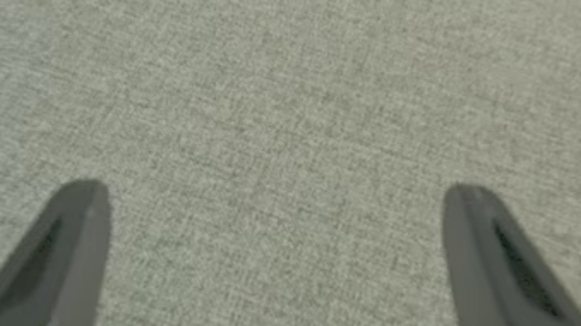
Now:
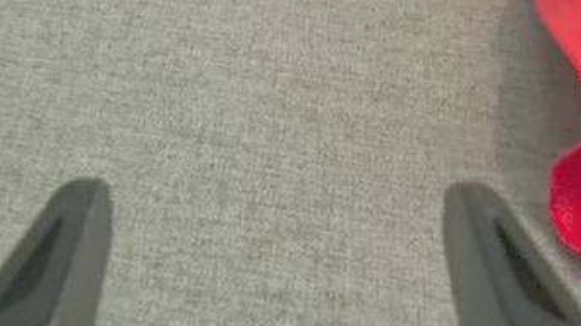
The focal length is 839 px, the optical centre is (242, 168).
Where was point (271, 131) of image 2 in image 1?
[551, 107]
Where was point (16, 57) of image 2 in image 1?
[335, 12]
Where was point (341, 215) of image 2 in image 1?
out of view
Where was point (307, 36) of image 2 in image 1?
out of view
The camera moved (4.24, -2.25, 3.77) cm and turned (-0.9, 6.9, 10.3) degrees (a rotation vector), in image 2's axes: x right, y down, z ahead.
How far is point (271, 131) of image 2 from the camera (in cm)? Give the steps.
In image 1: (551, 107)
Lens distortion: small
Without the rotation = (551, 107) rotated by (0.9, -6.9, -10.3) degrees = (425, 53)
Parallax in x = 425 - 271 = 154 px
Pixels from centre = 425 - 242 = 183 px
Depth = (focal length × move right - pixels from centre × move ahead) / parallax = (839 × 4.24 - 183 × 3.77) / 154 = (3557.36 - 689.91) / 154 = 2867.45 / 154 = 18.6 cm
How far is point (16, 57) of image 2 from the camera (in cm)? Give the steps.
In image 1: (335, 12)
Lens distortion: small
Without the rotation = (335, 12) rotated by (0.9, -6.9, -10.3) degrees = (204, -6)
Parallax in x = 204 - 16 = 188 px
Pixels from centre = 204 - 242 = -38 px
Depth = (focal length × move right - pixels from centre × move ahead) / parallax = (839 × 4.24 - (-38) × 3.77) / 188 = (3557.36 - (-143.26)) / 188 = 3700.62 / 188 = 19.7 cm
